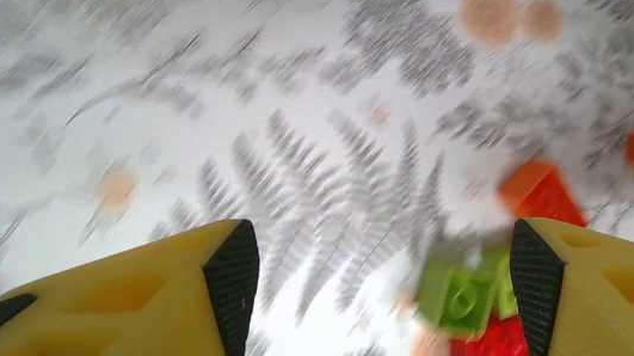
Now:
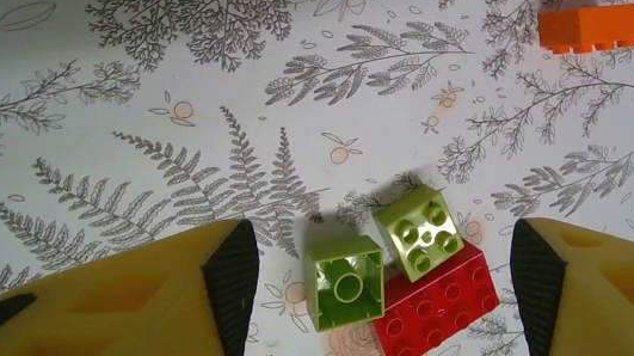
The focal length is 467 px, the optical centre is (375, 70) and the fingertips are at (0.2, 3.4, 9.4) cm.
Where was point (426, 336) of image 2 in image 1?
out of view
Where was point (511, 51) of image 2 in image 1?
[604, 154]
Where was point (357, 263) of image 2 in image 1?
[467, 286]
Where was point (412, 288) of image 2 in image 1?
[500, 325]
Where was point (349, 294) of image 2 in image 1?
[459, 311]
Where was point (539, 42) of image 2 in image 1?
[625, 154]
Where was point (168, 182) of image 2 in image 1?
[350, 169]
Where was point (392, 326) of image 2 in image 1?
[482, 351]
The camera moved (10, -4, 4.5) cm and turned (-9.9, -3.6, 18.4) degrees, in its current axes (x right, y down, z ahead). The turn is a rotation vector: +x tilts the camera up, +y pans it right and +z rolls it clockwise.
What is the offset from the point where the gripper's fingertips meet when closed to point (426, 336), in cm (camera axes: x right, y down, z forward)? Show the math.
In image 1: out of view, so can't triangulate
Depth ≈ 21.6 cm
Right of the camera ≈ 2.4 cm
Down from the camera ≈ 12.5 cm
Offset = (right, down, depth) - fingertips = (2.4, 12.5, 21.6) - (0.2, 3.4, 9.4) = (2.2, 9.1, 12.2) cm
Between the fingers? no
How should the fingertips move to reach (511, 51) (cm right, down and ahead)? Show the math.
In image 1: (604, 154)
Lens distortion: small
With the camera's turn undone = (604, 154) rotated by (9.9, 3.6, -18.4) degrees = (643, -8)
Parallax in x = 643 - 511 = 132 px
Pixels from centre = 643 - 375 = 268 px
Depth = (focal length * move right - pixels from centre * move ahead) / parallax = (467 * 10 - 268 * 4.5) / 132 = (4670 - 1206) / 132 = 3464 / 132 = 26.2 cm
Right of the camera = (x - centre x) * depth / focal length = (511 - 375) * 26.2 / 467 = 7.6 cm
Down from the camera = (y - centre y) * depth / focal length = (51 - 70) * 26.2 / 467 = -1.1 cm
Offset = (right, down, depth) - fingertips = (7.6, -1.1, 26.2) - (0.2, 3.4, 9.4) = (7.4, -4.5, 16.8) cm
Between the fingers? no
